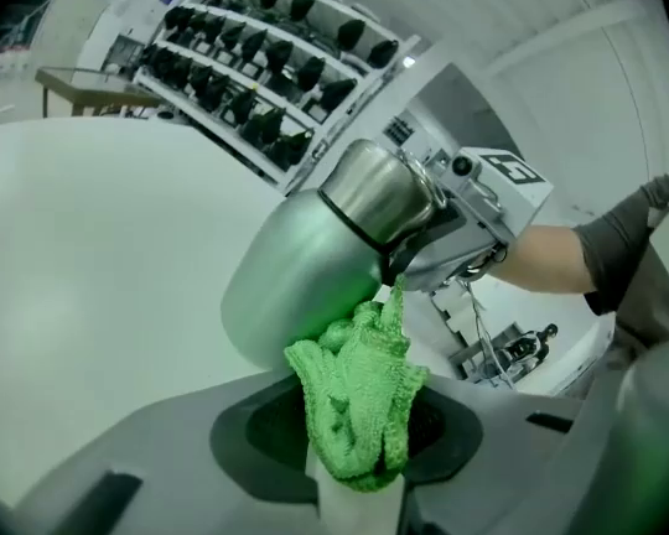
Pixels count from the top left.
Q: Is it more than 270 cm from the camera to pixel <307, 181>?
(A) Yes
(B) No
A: (B)
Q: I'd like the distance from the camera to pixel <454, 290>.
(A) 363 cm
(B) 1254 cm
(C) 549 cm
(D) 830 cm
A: (A)
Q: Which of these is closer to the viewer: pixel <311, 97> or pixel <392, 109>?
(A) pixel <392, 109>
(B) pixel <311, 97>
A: (B)
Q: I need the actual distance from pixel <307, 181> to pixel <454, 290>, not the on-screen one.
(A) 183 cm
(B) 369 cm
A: (B)
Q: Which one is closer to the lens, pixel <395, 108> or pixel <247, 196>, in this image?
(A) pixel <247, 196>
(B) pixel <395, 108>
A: (A)
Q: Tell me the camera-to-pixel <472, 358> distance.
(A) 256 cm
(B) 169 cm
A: (A)
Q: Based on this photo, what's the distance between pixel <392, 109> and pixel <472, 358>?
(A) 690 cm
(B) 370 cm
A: (B)
